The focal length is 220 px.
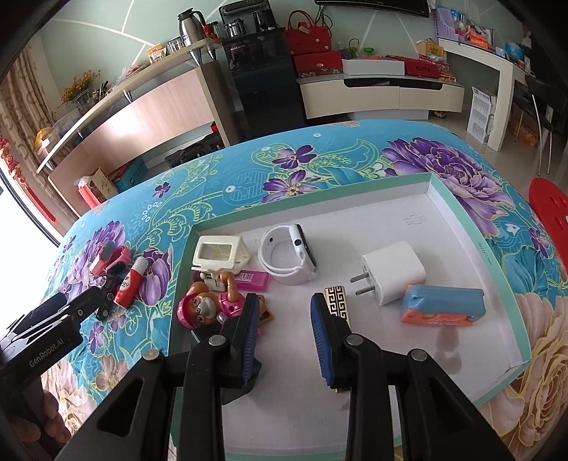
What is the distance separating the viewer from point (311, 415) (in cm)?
12.2

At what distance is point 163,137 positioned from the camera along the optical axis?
1205 mm

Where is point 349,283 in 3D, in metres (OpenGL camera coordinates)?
(0.058, -0.035, -0.180)

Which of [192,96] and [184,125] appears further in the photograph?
[184,125]

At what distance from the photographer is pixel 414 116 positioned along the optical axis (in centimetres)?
114.6

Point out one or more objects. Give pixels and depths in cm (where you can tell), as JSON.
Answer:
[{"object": "gold patterned bar", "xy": [339, 301], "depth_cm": 15.3}, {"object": "white tray", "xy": [390, 221], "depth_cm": 20.9}, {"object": "red stool", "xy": [550, 202]}, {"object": "white watch", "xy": [288, 255], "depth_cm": 21.3}, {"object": "blue-orange case", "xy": [444, 305], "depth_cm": 11.2}, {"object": "white charger", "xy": [391, 277], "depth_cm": 14.7}]

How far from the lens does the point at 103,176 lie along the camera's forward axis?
1.06 metres

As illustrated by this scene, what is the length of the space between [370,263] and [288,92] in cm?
117.4

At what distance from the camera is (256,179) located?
0.30m

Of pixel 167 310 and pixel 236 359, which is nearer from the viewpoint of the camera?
pixel 236 359

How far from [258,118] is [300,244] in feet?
3.83

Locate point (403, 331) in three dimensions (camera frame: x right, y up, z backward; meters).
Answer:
(0.095, -0.069, -0.143)

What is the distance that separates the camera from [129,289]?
221mm

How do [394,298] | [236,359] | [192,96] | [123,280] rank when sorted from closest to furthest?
[236,359], [394,298], [123,280], [192,96]

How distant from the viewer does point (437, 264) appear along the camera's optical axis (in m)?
0.17

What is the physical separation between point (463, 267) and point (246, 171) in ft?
1.02

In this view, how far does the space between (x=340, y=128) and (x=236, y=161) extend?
0.634 ft

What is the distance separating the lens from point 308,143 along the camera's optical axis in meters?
0.33
